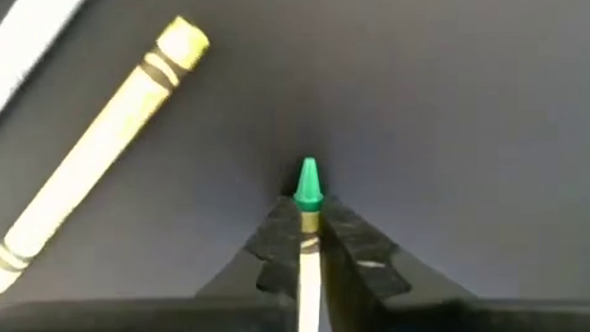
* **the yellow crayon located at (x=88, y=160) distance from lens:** 93 mm
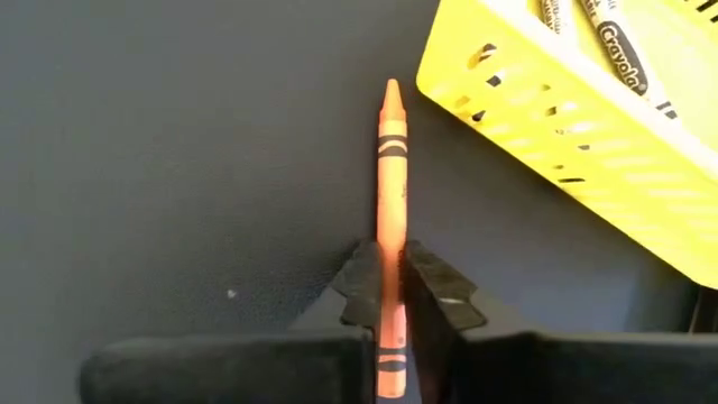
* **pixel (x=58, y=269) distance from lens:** 88 mm
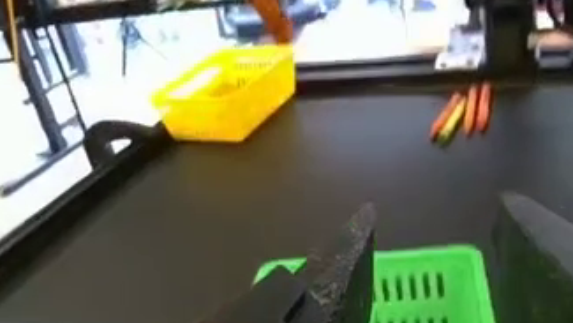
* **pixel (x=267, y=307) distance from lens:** 67 mm
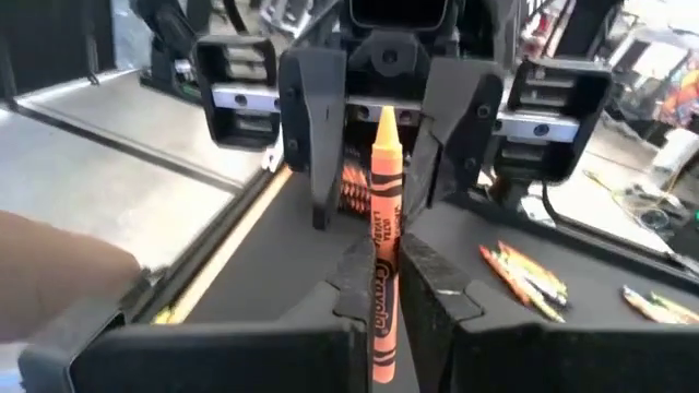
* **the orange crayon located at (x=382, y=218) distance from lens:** 102 mm
